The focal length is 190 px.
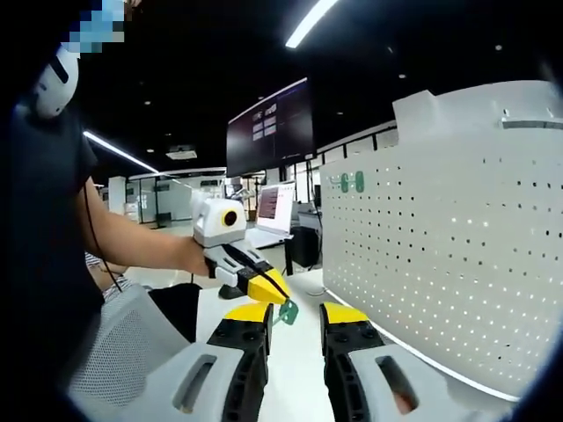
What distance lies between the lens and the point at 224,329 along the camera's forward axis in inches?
2.71

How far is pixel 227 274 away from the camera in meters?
0.215

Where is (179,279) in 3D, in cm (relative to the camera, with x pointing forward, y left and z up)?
(220.3, 162.2, -89.9)

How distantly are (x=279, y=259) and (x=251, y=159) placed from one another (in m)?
2.531

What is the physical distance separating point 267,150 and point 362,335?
2.568ft

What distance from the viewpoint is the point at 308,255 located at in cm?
284.9

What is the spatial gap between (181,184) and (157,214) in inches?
48.62

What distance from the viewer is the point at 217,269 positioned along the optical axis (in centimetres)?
22.0

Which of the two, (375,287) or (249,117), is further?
(249,117)

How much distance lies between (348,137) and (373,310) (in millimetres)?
4658

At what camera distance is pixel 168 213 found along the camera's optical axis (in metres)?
4.826

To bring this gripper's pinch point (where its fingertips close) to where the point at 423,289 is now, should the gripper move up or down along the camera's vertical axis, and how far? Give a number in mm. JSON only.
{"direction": "down", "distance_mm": 64}

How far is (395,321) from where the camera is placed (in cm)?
28.0

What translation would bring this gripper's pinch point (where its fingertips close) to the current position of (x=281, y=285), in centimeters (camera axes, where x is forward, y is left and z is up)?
(9.1, 2.5, -3.0)

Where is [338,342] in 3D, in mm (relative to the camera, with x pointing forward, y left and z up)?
(64, -19, -53)

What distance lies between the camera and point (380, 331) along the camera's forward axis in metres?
0.311

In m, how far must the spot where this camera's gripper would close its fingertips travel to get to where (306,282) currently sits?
0.502

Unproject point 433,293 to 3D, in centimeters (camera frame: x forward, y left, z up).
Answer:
(21.1, -22.0, -12.0)

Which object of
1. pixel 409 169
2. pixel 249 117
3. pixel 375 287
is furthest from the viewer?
pixel 249 117

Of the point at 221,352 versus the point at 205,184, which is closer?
the point at 221,352

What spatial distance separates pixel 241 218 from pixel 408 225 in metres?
0.267

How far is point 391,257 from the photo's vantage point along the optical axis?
29.9 centimetres

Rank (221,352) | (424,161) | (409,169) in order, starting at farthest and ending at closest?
(409,169) > (424,161) > (221,352)

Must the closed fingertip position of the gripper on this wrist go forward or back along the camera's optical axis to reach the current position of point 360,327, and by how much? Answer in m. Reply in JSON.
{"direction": "back", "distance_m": 0.059}

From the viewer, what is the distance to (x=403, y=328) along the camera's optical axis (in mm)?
259

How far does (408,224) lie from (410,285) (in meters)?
0.105
